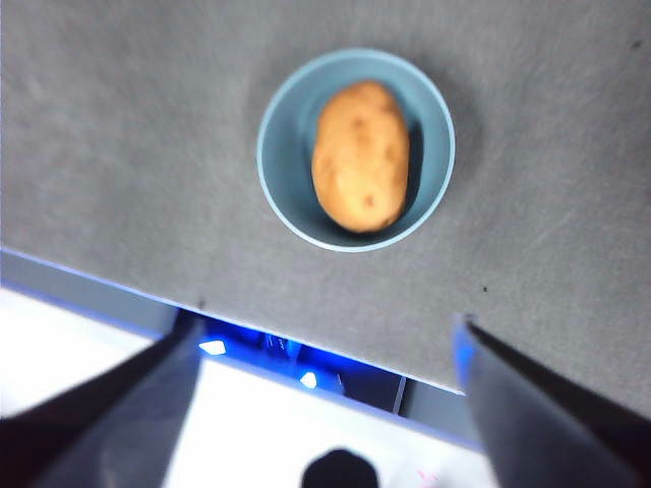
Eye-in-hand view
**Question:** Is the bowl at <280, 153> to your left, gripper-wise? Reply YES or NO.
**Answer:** YES.

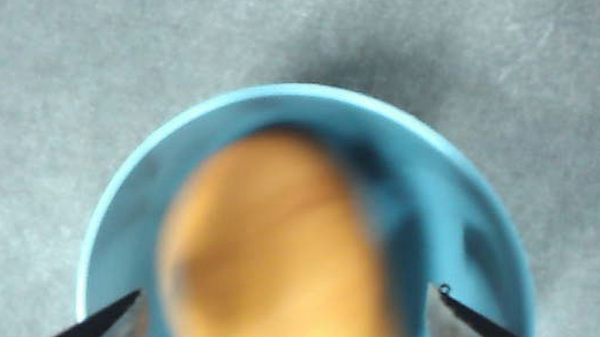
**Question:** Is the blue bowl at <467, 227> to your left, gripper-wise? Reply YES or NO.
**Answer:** NO.

